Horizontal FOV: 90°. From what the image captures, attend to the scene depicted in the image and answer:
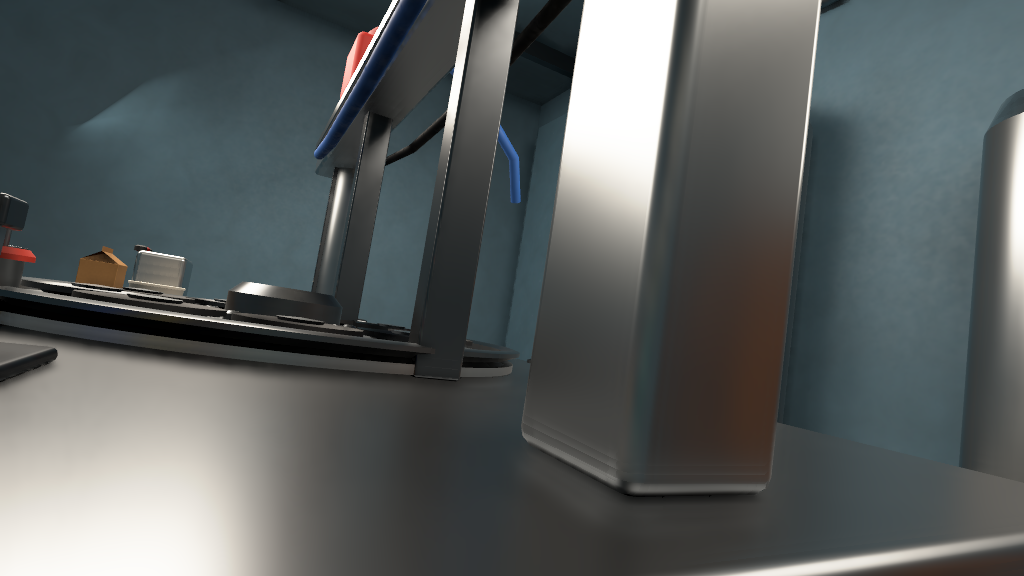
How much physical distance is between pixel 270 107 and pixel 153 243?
6.152 feet

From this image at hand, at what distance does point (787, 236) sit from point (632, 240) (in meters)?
0.16

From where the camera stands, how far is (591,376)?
442 mm

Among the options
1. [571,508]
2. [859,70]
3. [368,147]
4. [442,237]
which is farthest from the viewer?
[859,70]

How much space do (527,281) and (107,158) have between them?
4.43 m

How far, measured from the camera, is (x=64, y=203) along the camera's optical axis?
4.83m

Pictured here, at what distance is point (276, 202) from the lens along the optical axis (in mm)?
5681

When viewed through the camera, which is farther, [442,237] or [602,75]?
[442,237]

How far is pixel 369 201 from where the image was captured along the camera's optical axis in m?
1.98

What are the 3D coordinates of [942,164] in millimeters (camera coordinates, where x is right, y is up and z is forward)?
(2404, 690, 2864)

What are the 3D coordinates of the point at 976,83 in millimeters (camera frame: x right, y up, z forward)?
(2527, 1113, 2791)

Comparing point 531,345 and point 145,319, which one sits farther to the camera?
point 531,345

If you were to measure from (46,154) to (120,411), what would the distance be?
6052 mm

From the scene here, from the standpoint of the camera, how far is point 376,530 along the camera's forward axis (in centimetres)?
27.1

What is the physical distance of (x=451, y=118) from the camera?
3.428 feet

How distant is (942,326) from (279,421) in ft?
11.08

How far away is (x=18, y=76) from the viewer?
467.6 centimetres

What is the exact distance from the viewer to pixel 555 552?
10.94 inches

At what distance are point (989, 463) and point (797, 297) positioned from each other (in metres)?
1.54

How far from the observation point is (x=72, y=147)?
4.86 m

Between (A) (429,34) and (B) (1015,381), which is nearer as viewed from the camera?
(A) (429,34)

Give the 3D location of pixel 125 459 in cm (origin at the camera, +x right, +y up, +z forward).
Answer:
(-24.0, -10.7, 31.9)

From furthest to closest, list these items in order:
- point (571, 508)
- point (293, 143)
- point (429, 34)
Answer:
1. point (293, 143)
2. point (429, 34)
3. point (571, 508)
